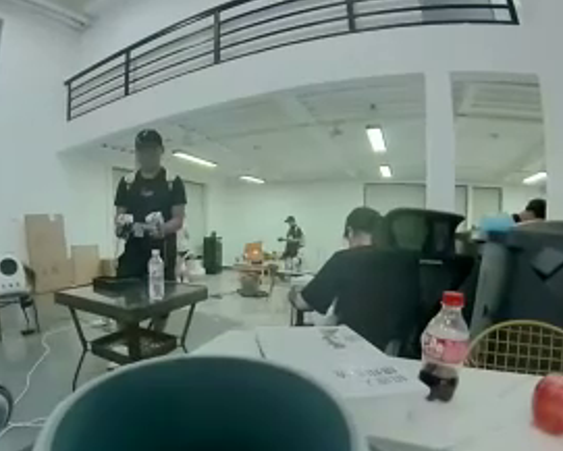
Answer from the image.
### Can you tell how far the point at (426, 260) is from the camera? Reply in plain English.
3.4 feet or so.

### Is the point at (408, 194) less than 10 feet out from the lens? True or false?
False

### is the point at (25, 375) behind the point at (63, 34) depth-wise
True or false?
False

